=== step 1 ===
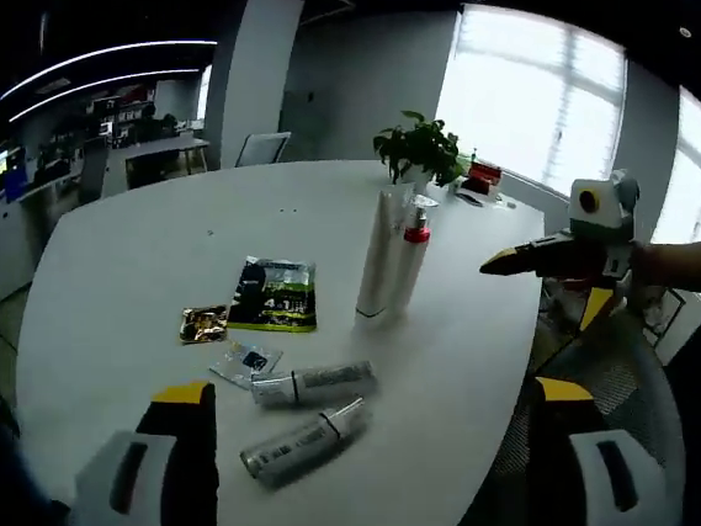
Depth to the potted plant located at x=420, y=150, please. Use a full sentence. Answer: The photo places the potted plant located at x=420, y=150 at a depth of 931 millimeters.
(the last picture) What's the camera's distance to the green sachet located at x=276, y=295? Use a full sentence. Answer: The green sachet located at x=276, y=295 appears at a camera distance of 362 millimeters.
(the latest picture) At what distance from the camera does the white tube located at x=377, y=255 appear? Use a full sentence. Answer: The camera sees the white tube located at x=377, y=255 at a depth of 267 millimeters.
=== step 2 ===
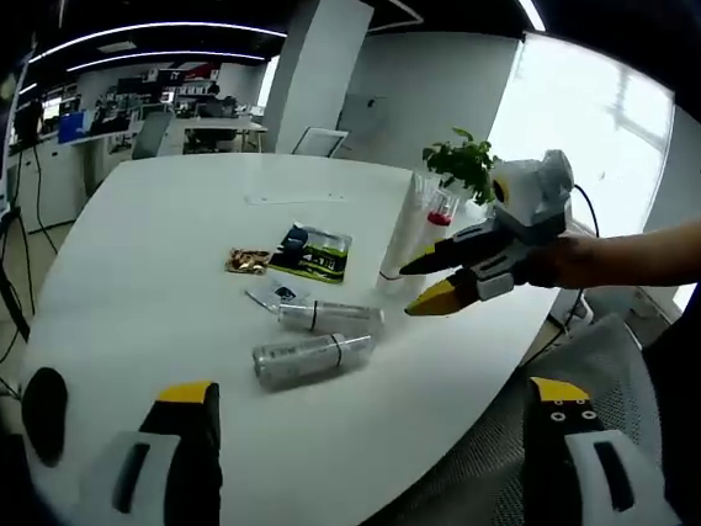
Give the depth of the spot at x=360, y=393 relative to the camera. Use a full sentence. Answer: As far as I can tell, the spot at x=360, y=393 is 239 millimeters from the camera.
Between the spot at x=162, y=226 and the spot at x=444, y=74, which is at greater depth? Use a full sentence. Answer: Comparing how far the spot at x=162, y=226 and the spot at x=444, y=74 are from the camera, the farther is the spot at x=444, y=74.
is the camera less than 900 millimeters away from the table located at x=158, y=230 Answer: Yes.
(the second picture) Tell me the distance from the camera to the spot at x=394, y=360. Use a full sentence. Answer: Relative to the camera, the spot at x=394, y=360 sits at a depth of 285 millimeters.
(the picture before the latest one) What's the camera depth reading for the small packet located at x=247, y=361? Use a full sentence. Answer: The range from the camera to the small packet located at x=247, y=361 is 259 millimeters.
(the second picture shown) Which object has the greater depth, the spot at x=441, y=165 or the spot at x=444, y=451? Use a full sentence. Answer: Of the spot at x=441, y=165 and the spot at x=444, y=451, the one farther from the camera is the spot at x=441, y=165.
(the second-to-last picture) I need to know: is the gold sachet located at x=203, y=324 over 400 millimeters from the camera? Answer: No.
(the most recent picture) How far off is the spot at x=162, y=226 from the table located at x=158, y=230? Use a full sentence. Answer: The real-world distance between the table located at x=158, y=230 and the spot at x=162, y=226 is approximately 19 millimeters.
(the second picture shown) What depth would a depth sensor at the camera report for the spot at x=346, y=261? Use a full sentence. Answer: The spot at x=346, y=261 has a depth from the camera of 445 millimeters.
